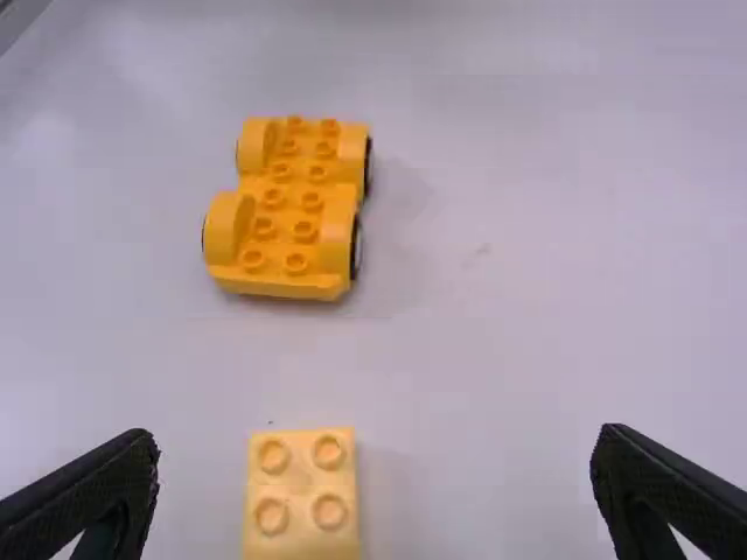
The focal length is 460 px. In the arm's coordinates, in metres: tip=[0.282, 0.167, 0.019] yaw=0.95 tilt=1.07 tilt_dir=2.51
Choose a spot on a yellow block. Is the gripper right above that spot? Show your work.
Yellow block: pixel (301, 492)
Spot straight below the gripper: (374, 507)
Gap right in the picture ≈ -0.021 m
Gap up in the picture ≈ 0.001 m
Picture right, in the arm's axes = (cos(yaw), sin(yaw)) = (cos(0.95), sin(0.95)) = (0.582, 0.813)
Picture up, in the arm's axes = (-sin(yaw), cos(yaw)) = (-0.813, 0.582)
Move = gap right × picture right + gap up × picture up = -0.021 × (0.582, 0.813) + 0.001 × (-0.813, 0.582) = (-0.013, -0.016) m
Goal = tip + move = (0.282, 0.167) + (-0.013, -0.016) = (0.269, 0.151) m
Distance to move = √((-0.013)² + (-0.016)²) = 0.021 m
Lined up (within 0.02 m)? 0.021 ≥ 0.02, so no
